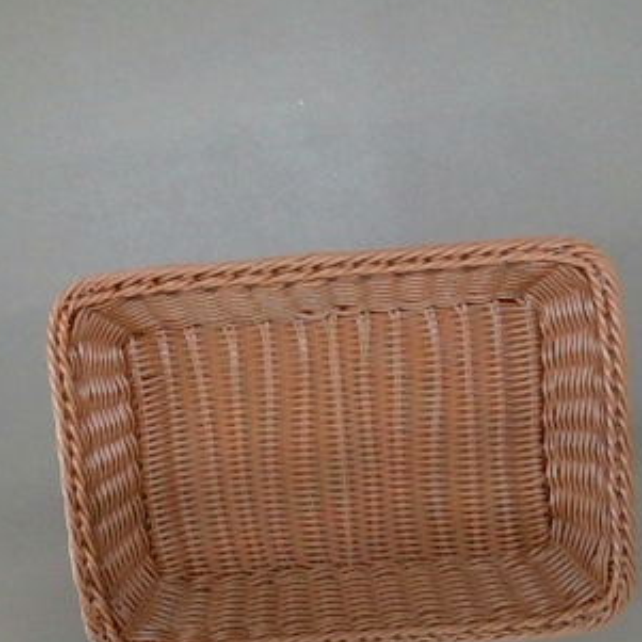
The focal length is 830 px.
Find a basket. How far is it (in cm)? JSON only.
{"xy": [350, 448], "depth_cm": 55.9}
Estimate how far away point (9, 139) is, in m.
0.546
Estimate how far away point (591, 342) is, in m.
0.503
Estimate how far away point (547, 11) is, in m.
0.534
